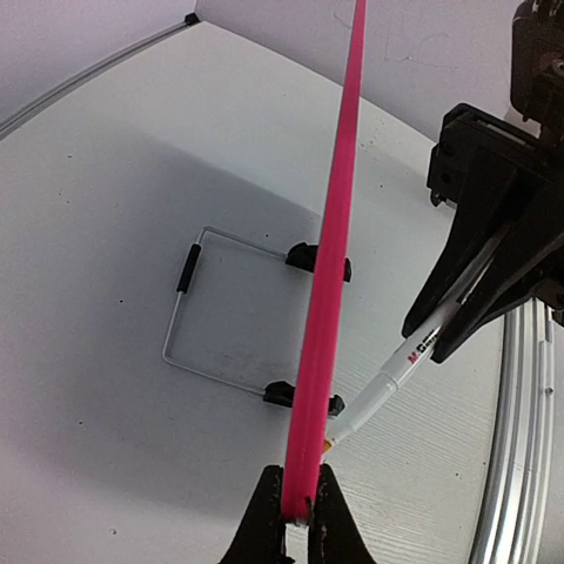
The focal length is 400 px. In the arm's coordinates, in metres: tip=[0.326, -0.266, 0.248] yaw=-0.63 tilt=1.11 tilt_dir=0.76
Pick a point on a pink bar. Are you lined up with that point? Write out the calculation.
Pink bar: at (323, 322)
Where the gripper would land, going straight down: (202, 507)
Error right in the image ≈ -0.009 m (measured in the arm's xy plane; from this camera angle, the point appears right of the landing spot)
Error up in the image ≈ 0.026 m
Image right, in the arm's axes = (cos(yaw), sin(yaw)) = (cos(-0.63), sin(-0.63)) = (0.808, -0.589)
Image up, in the arm's axes = (-sin(yaw), cos(yaw)) = (0.589, 0.808)
Move = error right × image right + error up × image up = -0.009 × (0.808, -0.589) + 0.026 × (0.589, 0.808) = (0.008, 0.026) m
New position = tip + move = (0.326, -0.266) + (0.008, 0.026) = (0.334, -0.240) m
Distance to move = √(0.008² + 0.026²) = 0.027 m
Lined up (within 0.02 m)? 0.027 ≥ 0.02, so no
